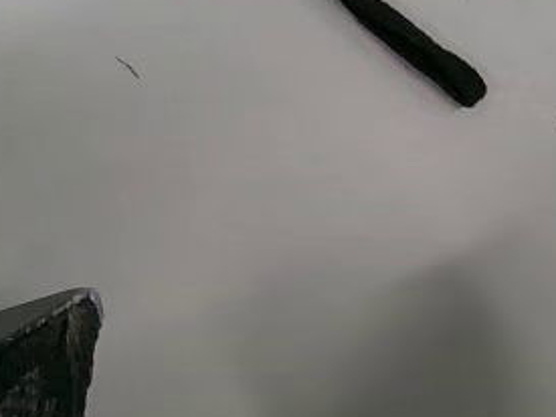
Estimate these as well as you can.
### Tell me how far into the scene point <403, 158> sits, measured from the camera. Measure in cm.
13.4 cm.

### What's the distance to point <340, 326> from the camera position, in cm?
12.0 cm.

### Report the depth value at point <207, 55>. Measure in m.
0.142 m.

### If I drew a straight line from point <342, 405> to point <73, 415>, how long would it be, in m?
0.041 m.

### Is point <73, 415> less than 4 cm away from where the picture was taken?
No.

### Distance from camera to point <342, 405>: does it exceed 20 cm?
No.

